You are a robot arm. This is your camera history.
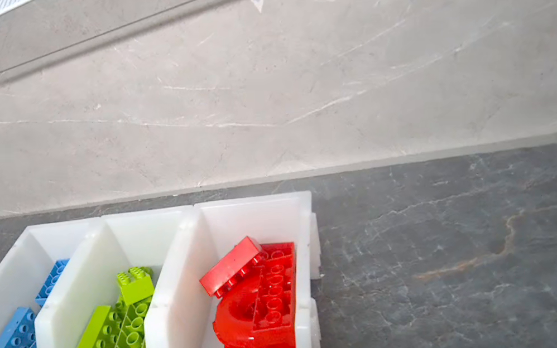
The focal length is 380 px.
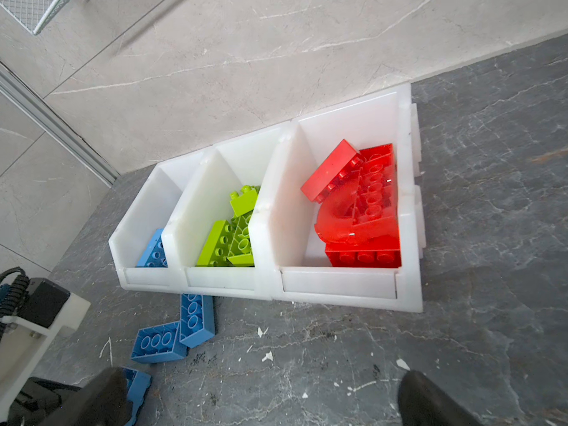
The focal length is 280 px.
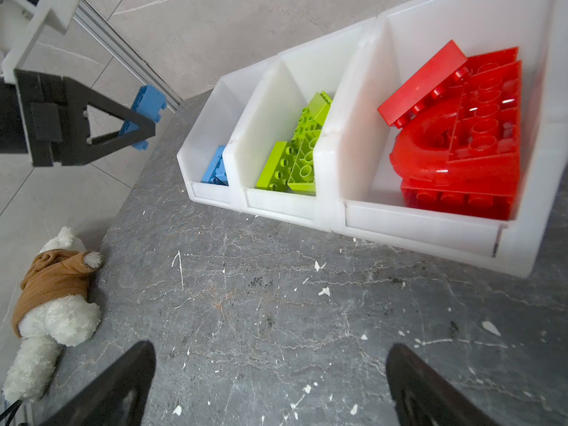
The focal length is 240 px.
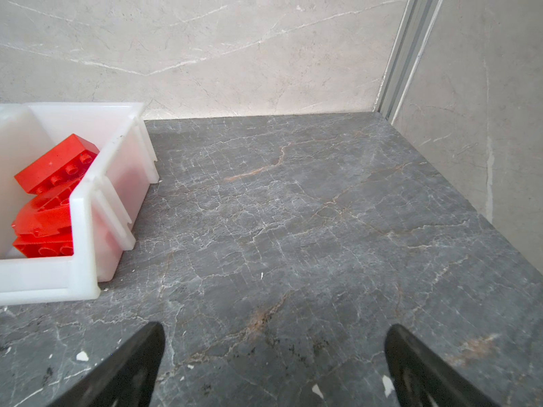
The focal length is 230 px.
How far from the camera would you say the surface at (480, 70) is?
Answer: 0.299 m
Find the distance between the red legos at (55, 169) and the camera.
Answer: 0.216 m
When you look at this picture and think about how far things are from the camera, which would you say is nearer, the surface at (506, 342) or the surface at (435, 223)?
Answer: the surface at (506, 342)
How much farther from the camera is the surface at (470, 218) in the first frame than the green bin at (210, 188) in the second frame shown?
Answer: 0.068 m
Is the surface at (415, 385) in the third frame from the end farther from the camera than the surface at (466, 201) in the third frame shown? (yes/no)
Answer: no
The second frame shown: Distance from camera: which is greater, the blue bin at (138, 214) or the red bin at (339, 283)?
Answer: the blue bin
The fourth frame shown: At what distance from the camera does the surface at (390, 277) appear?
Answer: 0.205 m
